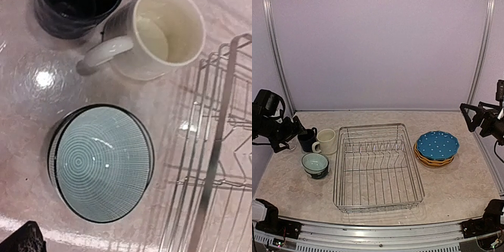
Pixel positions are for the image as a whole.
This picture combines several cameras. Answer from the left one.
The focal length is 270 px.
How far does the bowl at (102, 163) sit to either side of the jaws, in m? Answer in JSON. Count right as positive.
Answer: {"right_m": -0.056}
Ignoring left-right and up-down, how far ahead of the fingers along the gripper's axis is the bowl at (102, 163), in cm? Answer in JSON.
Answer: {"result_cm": 17.1}
